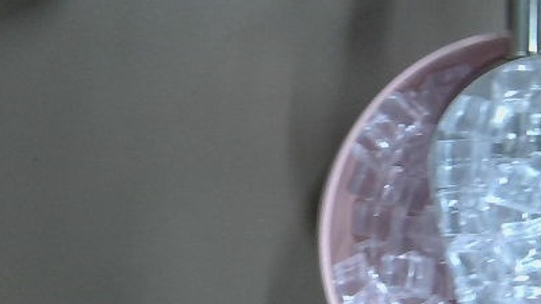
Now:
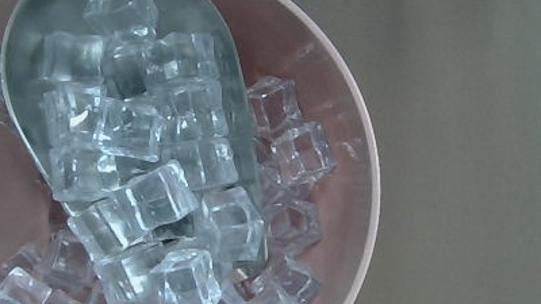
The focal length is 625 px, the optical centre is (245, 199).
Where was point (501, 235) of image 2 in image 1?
out of view
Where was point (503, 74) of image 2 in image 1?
out of view
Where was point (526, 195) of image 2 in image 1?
out of view
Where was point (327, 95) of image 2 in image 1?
out of view
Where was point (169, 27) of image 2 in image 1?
out of view
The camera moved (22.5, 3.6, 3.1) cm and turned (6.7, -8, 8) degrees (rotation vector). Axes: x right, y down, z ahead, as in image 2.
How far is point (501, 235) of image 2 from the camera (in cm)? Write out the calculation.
Match in image 1: out of view, so can't triangulate
Depth ≈ 34.4 cm
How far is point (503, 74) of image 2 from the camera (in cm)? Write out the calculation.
Match in image 1: out of view, so can't triangulate
Depth ≈ 35.1 cm
